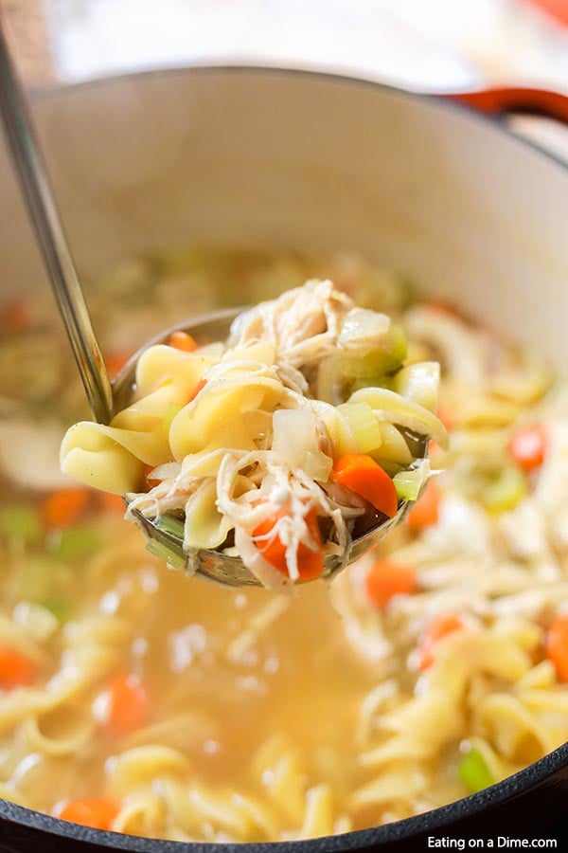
Checking: how far is the ladle bowl located at column 217, row 558 from my camera right now (inches)?
Answer: 14.9
am i right that the celery piece located at column 378, row 357 is further from camera than pixel column 462, row 679
Answer: no
the depth at the sliced carrot located at column 279, row 549 (inches)?
Answer: 14.2
Is the diced onion located at column 300, row 443 further away from the camera than pixel column 328, row 652?
Answer: no
Determine whether pixel column 376, row 376 is positioned at a distance of less than 10 inches from the camera.
Answer: no
From the camera, how far is pixel column 316, row 426 (inches)?
Answer: 14.8
